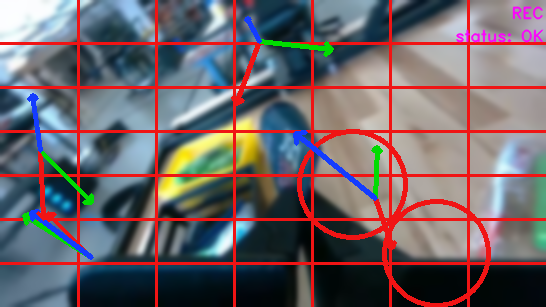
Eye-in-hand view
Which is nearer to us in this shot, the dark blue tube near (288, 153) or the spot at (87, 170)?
The dark blue tube near (288, 153) is nearer.
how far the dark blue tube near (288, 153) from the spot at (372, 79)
Looks like 0.39 meters.
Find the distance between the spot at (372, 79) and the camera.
It's about 0.46 meters away.
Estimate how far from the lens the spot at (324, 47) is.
About 0.57 meters.
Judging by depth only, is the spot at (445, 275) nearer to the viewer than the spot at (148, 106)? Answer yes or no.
Yes.
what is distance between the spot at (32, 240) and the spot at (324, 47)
4.02 meters
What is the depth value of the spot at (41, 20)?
Approximately 4.13 meters.
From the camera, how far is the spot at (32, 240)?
The depth is 3.13 meters.
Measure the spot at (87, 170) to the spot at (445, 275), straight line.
Roughly 4.34 meters in a straight line.
